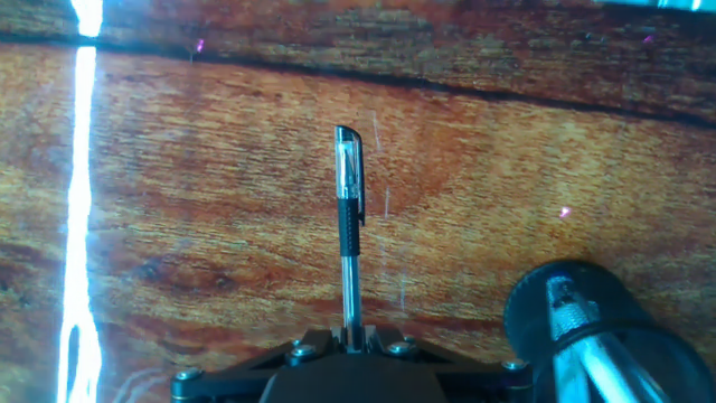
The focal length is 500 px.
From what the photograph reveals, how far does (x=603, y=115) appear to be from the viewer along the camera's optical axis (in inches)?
12.55

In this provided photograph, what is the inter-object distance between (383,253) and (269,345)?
0.124 meters

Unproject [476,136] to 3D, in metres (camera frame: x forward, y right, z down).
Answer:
(0.332, 0.076, -0.040)

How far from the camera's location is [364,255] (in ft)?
1.206

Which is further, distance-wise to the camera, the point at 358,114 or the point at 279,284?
the point at 279,284

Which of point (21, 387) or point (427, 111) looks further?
point (21, 387)

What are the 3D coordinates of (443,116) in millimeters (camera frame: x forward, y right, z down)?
(332, 54, -52)

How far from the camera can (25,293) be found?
42.1cm

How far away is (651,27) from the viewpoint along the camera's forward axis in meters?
0.301

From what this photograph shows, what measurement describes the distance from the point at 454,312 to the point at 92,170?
11.36 inches

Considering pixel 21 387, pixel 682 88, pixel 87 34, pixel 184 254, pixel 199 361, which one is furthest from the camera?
pixel 21 387

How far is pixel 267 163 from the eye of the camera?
0.358 meters

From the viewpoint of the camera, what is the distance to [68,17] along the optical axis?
1.136 feet

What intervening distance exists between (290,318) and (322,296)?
34 mm

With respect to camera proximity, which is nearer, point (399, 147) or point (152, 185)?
point (399, 147)

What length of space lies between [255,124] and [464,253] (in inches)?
6.78

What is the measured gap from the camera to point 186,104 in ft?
1.159

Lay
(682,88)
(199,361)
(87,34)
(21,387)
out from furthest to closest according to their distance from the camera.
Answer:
(21,387) > (199,361) > (87,34) > (682,88)

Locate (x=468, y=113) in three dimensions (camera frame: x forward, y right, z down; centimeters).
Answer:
(32.9, 7.0, -5.4)

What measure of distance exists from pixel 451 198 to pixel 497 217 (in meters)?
0.034

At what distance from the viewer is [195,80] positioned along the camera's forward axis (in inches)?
13.68

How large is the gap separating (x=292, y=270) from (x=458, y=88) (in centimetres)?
17.8

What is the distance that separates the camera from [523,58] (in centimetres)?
31.6
